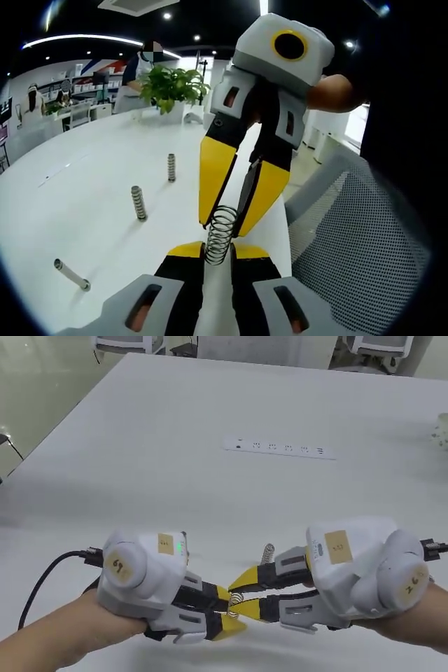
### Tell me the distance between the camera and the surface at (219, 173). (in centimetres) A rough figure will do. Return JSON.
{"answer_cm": 8}

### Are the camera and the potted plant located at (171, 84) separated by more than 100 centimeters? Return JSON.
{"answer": false}

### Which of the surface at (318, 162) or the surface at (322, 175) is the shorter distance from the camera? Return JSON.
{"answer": "surface at (322, 175)"}

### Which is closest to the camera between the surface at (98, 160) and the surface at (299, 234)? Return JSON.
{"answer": "surface at (299, 234)"}

